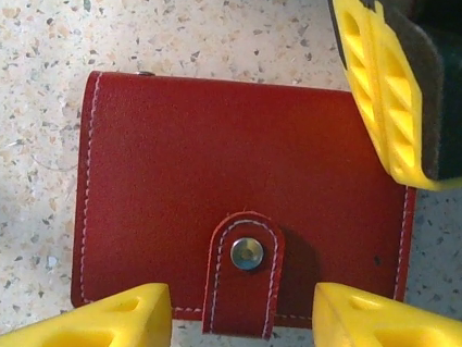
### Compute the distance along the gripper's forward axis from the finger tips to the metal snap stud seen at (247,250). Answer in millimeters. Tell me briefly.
That'd be 30 mm.

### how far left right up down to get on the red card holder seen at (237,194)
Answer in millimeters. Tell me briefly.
You'd go 1 mm to the left and 3 mm up.

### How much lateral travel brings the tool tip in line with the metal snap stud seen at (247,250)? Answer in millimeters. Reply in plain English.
Roughly 2 mm to the right for the metal snap stud seen at (247,250).

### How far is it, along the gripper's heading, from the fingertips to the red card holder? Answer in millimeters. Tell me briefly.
About 41 mm along the axis.

